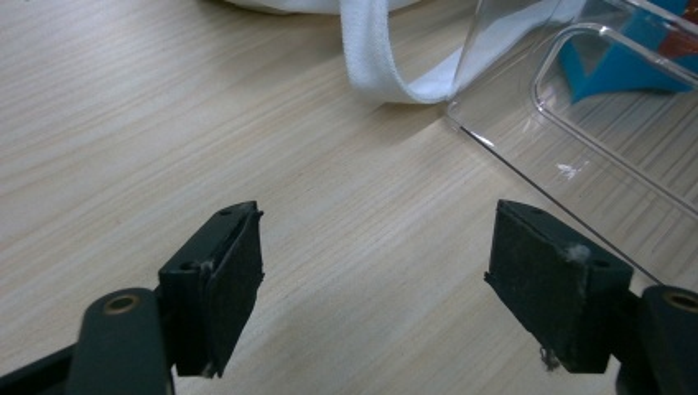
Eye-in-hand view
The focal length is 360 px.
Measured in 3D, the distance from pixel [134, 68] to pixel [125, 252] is 10.7 centimetres.
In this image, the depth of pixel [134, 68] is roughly 18.7 centimetres.
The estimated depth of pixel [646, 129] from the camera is 17.3 centimetres.
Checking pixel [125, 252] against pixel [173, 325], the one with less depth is pixel [173, 325].
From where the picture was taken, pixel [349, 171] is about 15.6 centimetres away.
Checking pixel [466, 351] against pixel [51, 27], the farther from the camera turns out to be pixel [51, 27].
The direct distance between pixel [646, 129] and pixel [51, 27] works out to 32.2 centimetres.
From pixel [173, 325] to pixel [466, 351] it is 9.5 centimetres.
